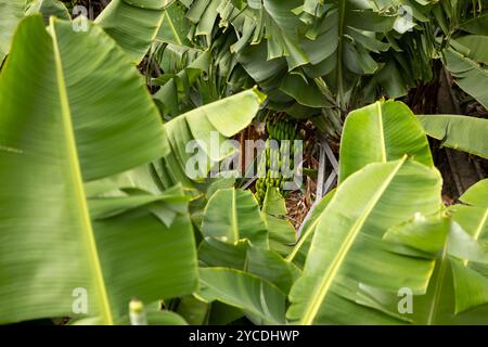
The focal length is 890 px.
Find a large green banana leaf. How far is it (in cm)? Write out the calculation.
Location: (363, 245)
Endpoints: (316, 323), (415, 163)
Span in pixels = √((415 - 316)² + (323 - 163)²) = 188 px
Real span ≈ 89.2 cm
Distance from the camera = focal length × real span / span in pixels = 890 × 89.2 / 188 = 422.3 cm
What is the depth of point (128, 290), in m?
3.982
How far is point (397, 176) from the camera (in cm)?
429.2
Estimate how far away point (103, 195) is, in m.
4.061
